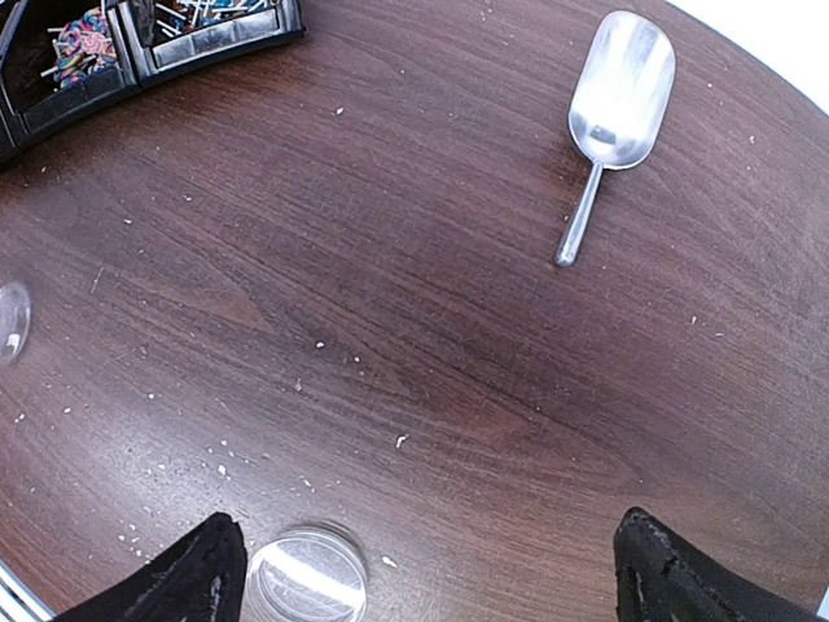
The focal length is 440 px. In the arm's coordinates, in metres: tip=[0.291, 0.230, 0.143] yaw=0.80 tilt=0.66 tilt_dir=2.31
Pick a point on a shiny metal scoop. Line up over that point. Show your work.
Shiny metal scoop: pixel (619, 97)
Going straight down, the gripper lands at: (417, 473)
Offset right in the picture ≈ 0.122 m
Offset up in the picture ≈ 0.203 m
Picture right, in the arm's axes = (cos(yaw), sin(yaw)) = (cos(0.80), sin(0.80)) = (0.697, 0.717)
Picture up, in the arm's axes = (-sin(yaw), cos(yaw)) = (-0.717, 0.697)
Move = offset right × picture right + offset up × picture up = 0.122 × (0.697, 0.717) + 0.203 × (-0.717, 0.697) = (-0.061, 0.229) m
New position = tip + move = (0.291, 0.230) + (-0.061, 0.229) = (0.230, 0.459) m
Length of the move = √((-0.061)² + 0.229²) = 0.237 m
Lined up before moving (within 0.02 m)? 0.237 ≥ 0.02, so no
